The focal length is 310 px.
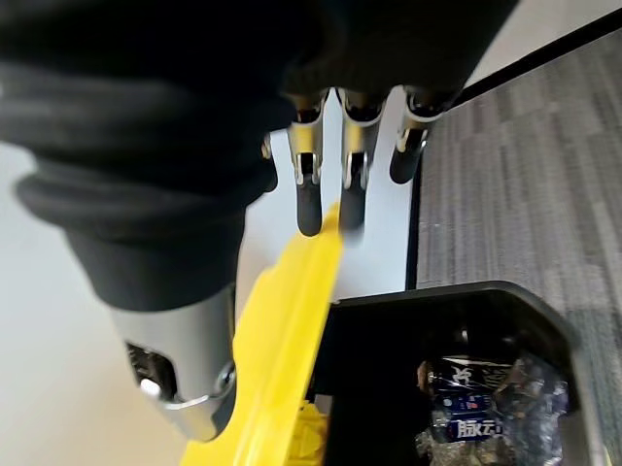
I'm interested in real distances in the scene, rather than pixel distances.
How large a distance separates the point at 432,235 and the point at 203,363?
963 millimetres

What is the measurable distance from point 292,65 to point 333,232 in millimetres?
112

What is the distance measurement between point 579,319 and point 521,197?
334 millimetres

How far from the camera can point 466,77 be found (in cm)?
7.0

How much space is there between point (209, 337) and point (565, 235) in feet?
2.844

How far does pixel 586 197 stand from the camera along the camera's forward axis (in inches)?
26.66

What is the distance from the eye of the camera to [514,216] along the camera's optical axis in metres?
0.777

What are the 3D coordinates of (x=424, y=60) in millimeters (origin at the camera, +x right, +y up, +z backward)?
(27, 39, -64)

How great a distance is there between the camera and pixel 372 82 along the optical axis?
0.070 metres

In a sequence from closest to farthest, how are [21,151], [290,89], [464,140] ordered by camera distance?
[290,89] < [21,151] < [464,140]

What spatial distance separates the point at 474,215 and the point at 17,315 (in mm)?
954

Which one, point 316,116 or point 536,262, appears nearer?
point 316,116

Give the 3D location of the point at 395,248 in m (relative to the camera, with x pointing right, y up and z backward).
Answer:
(0.279, -0.001, -0.868)

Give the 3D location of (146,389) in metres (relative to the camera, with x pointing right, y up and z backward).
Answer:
(-0.033, -0.031, -0.067)

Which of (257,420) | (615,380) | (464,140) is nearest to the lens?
(257,420)

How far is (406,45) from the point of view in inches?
2.34

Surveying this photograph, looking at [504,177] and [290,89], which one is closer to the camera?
[290,89]

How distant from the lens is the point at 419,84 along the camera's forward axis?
0.070 m

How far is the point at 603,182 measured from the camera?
2.179 feet

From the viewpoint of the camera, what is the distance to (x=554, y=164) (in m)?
0.761

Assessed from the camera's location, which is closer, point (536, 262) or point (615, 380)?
point (615, 380)

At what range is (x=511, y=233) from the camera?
2.504 ft

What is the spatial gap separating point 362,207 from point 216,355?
11.6 centimetres
